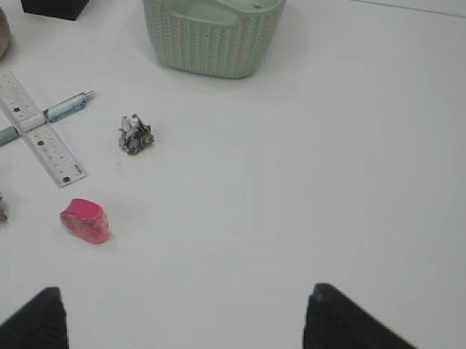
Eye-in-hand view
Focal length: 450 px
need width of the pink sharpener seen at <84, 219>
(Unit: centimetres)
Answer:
4.0cm
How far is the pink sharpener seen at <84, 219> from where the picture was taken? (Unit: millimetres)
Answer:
361mm
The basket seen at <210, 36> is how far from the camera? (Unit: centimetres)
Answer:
47.4cm
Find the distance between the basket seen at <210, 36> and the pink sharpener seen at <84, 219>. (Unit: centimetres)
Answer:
24.3cm
